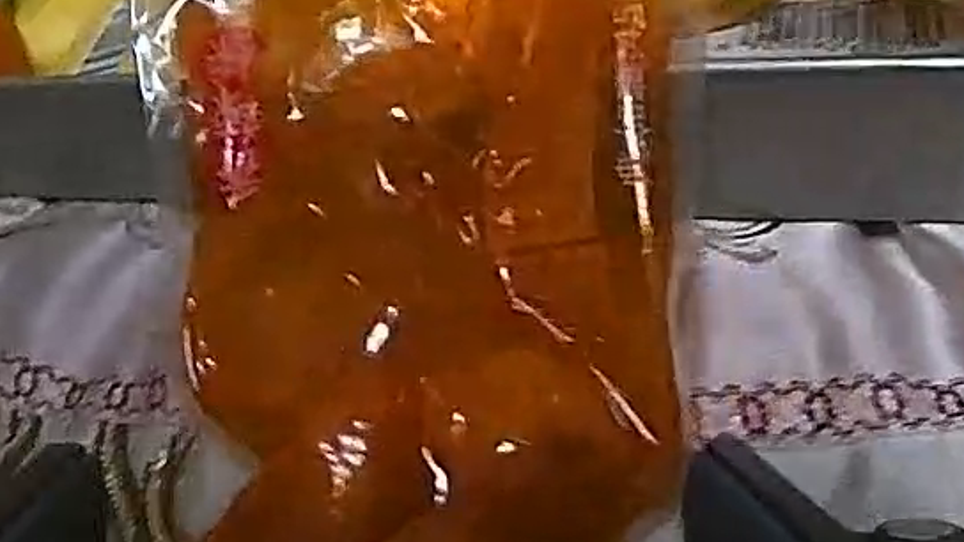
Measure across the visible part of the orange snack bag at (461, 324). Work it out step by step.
Real size ≈ 5.4 cm
Opposite edges: (184, 302), (673, 341)
Apparent size = √((673 − 184)² + (341 − 302)²) = 491 px
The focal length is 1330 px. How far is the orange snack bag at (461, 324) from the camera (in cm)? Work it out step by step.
Depth = focal length × real size / apparent size = 1330 × 5.4 / 491 = 14.6 cm
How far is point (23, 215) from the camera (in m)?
0.235
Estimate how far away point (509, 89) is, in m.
0.146
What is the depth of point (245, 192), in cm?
14.8
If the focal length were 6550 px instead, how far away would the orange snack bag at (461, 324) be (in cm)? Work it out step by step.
Depth = focal length × real size / apparent size = 6550 × 5.4 / 491 = 72.0 cm
